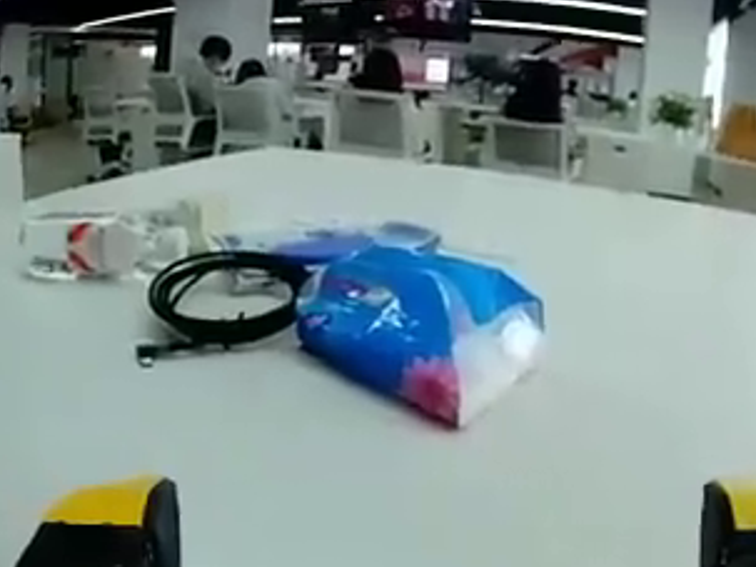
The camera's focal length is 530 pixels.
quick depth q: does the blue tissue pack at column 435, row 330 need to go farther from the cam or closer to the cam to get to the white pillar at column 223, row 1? farther
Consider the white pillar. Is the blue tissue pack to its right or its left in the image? right
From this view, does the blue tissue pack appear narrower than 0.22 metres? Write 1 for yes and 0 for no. 1
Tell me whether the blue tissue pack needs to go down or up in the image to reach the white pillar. up
